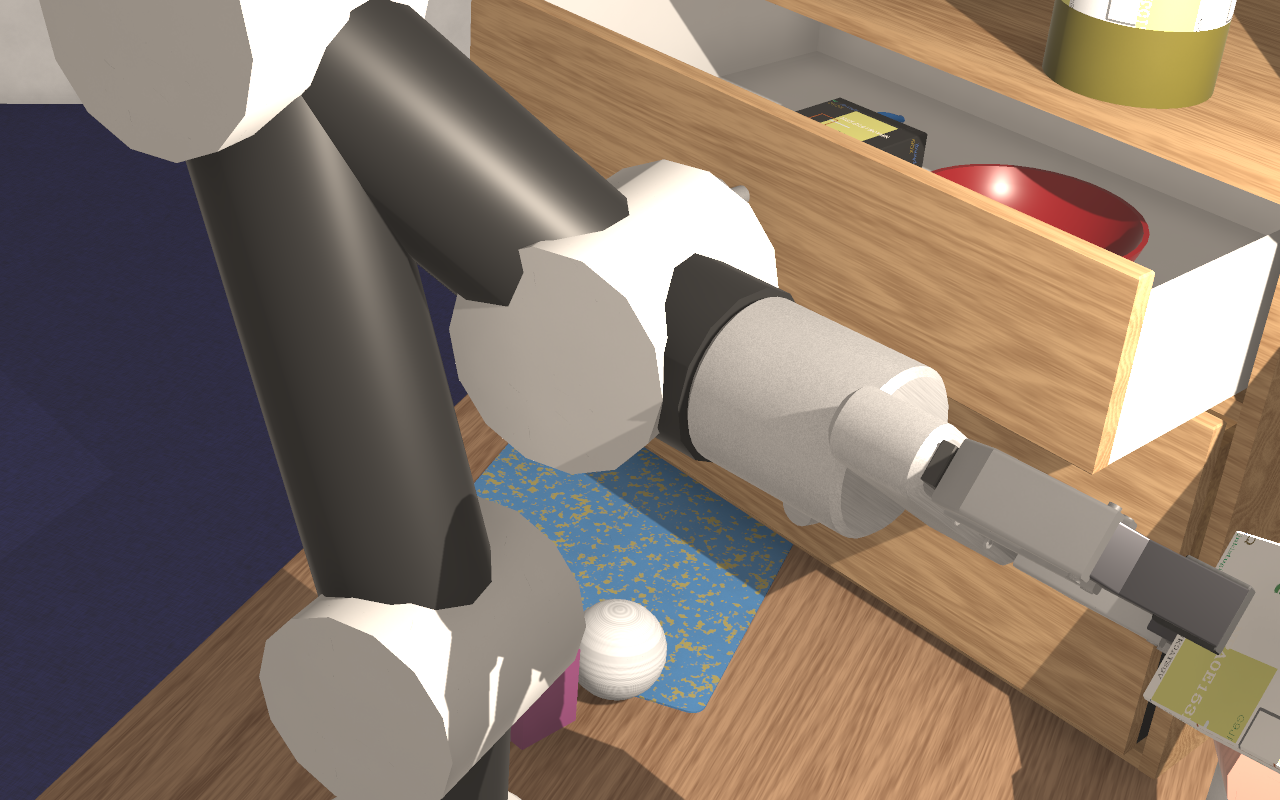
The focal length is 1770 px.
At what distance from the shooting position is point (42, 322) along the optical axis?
2.632 meters

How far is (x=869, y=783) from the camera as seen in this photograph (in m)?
0.965

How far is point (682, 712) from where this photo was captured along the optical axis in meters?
1.004

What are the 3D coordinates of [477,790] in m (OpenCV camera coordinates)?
(-0.072, 0.174, 0.787)

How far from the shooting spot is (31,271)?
2.767m

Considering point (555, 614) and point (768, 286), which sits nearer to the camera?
point (768, 286)

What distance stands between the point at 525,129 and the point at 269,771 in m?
0.419

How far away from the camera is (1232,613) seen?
0.542 meters

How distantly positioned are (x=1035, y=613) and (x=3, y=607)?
1.438 m

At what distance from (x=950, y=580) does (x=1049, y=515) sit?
0.484 meters

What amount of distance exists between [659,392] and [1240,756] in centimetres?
29.3

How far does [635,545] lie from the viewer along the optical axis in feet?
3.733

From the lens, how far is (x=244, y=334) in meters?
0.701

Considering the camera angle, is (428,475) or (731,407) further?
(428,475)

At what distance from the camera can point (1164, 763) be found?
981mm

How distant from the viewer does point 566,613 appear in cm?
78.7

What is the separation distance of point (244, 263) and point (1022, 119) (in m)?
0.621

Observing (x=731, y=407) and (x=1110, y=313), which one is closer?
(x=731, y=407)

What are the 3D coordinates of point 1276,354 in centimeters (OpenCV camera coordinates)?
(30.3, -2.2, 84.4)

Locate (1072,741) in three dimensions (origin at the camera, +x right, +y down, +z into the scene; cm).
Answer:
(24.6, 19.4, 100.6)

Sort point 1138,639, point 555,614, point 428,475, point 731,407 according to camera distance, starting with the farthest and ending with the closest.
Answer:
point 1138,639 > point 555,614 > point 428,475 > point 731,407

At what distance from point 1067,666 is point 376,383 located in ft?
1.561

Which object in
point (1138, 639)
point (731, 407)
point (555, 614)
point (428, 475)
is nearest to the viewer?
point (731, 407)
